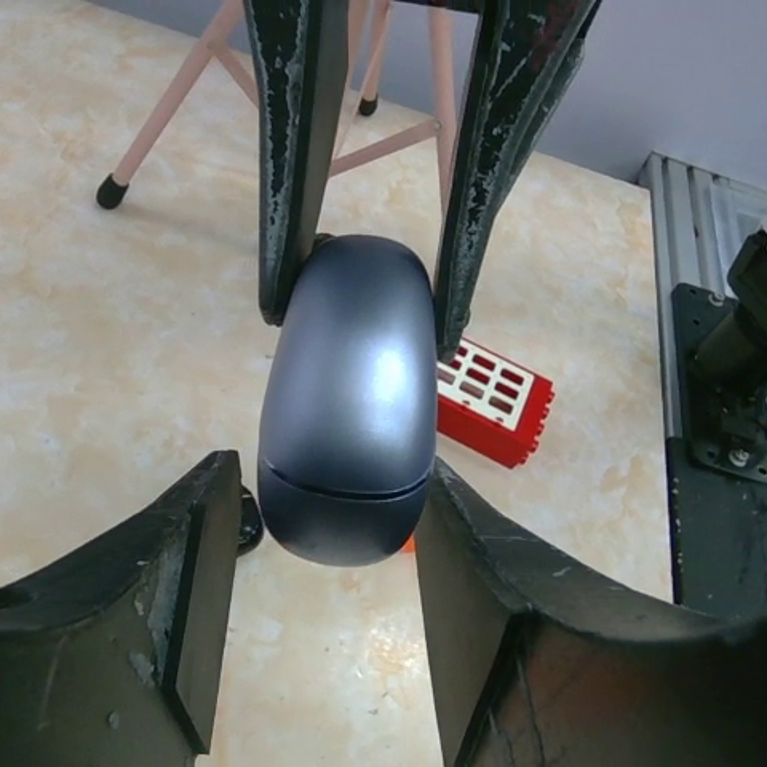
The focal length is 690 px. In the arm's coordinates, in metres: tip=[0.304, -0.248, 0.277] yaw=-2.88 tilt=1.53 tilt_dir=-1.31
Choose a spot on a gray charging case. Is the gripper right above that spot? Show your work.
Gray charging case: at (347, 392)
Where the gripper would land: (321, 473)
Gap right in the picture ~ -0.003 m
Gap up in the picture ~ -0.012 m (as if seen from straight overhead; perspective puts the point's pixel above the landing spot)
Picture right, in the arm's axes = (cos(yaw), sin(yaw)) = (cos(-2.88), sin(-2.88)) = (-0.966, -0.259)
Picture up, in the arm's axes = (-sin(yaw), cos(yaw)) = (0.259, -0.966)
Move = gap right * picture right + gap up * picture up = -0.003 * (-0.966, -0.259) + (-0.012) * (0.259, -0.966) = (0.000, 0.012) m
New position = tip + move = (0.304, -0.248) + (0.000, 0.012) = (0.304, -0.236) m
Distance to move = sqrt(0.000**2 + 0.012**2) = 0.012 m
Lined up (within 0.02 m)? 0.012 < 0.02, so yes
